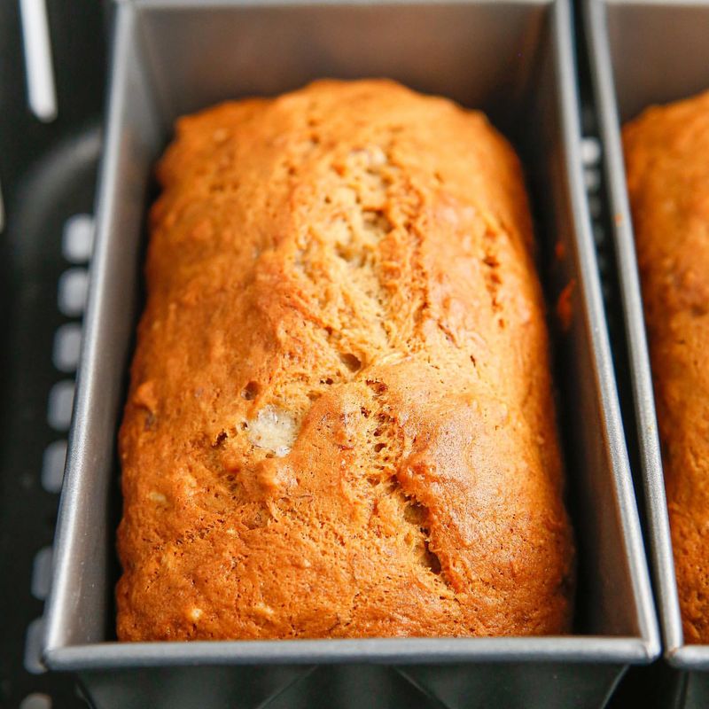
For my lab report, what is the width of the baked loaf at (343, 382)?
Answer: 10.2 centimeters.
